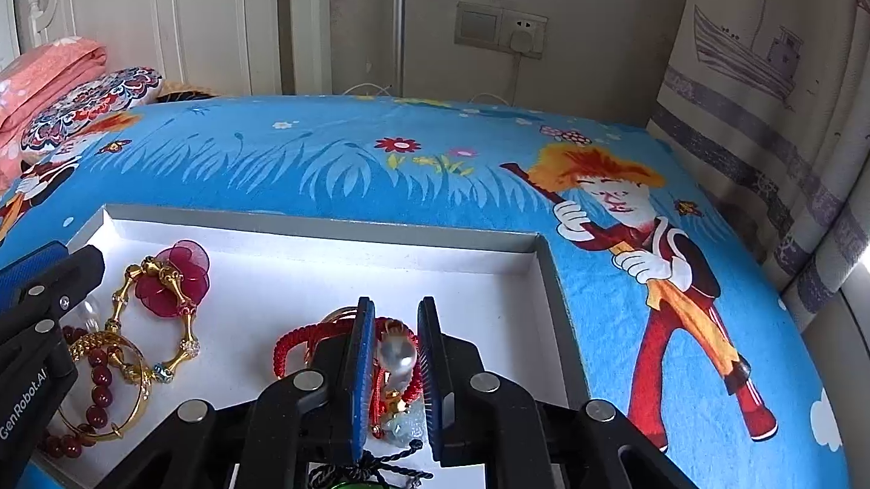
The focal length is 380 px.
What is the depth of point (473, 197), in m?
0.278
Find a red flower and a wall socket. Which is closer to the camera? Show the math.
Red flower: pixel (393, 145), depth ≈ 33.9 cm
Wall socket: pixel (481, 25), depth ≈ 63.7 cm
Comparison: 33.9 < 63.7
Closer to the camera: red flower
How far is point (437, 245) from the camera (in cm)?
20.1
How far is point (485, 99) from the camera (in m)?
0.722
